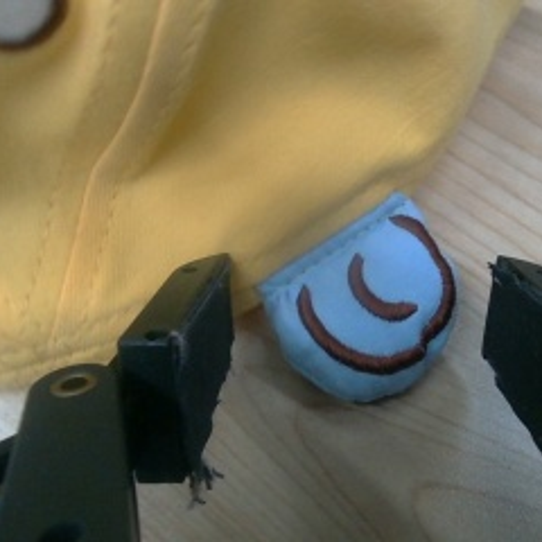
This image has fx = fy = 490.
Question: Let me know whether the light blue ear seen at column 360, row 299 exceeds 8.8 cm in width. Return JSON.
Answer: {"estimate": false}

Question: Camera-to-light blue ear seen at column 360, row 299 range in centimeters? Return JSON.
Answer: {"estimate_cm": 11.1}

